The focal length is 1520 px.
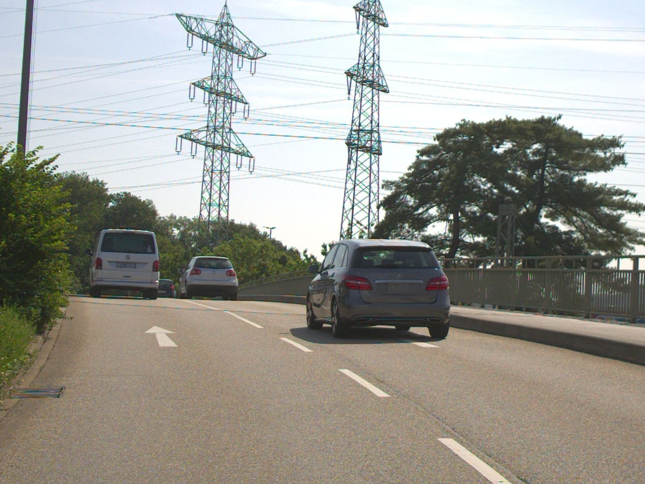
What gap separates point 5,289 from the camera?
2093 centimetres

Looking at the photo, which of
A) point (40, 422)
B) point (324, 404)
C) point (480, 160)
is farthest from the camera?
point (480, 160)

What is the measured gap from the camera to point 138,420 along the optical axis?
12709 mm

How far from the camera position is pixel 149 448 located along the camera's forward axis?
437 inches

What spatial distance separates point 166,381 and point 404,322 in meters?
6.78

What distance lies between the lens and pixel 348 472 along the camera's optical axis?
10061 mm

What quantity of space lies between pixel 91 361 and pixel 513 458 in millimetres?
8803

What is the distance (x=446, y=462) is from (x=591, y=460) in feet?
3.47

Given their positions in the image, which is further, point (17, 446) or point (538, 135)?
point (538, 135)

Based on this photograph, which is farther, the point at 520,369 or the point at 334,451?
the point at 520,369

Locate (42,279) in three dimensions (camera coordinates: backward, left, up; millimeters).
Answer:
(-21286, 3927, -519)

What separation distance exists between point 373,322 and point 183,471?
12.2 metres

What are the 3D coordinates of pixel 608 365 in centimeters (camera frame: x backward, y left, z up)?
(-1827, -343, -147)

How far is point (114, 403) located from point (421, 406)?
111 inches

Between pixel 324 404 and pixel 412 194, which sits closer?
pixel 324 404

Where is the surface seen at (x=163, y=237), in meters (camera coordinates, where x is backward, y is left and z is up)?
(-42.12, 4.40, 0.13)

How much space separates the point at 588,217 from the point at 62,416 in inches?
2185

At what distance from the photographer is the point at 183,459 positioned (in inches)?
411

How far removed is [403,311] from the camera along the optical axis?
22.1 m

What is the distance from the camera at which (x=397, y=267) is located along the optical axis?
22264mm

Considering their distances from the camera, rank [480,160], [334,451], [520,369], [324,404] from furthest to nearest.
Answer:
[480,160] > [520,369] > [324,404] > [334,451]

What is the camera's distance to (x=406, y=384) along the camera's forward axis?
15777mm

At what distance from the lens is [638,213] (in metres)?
66.4
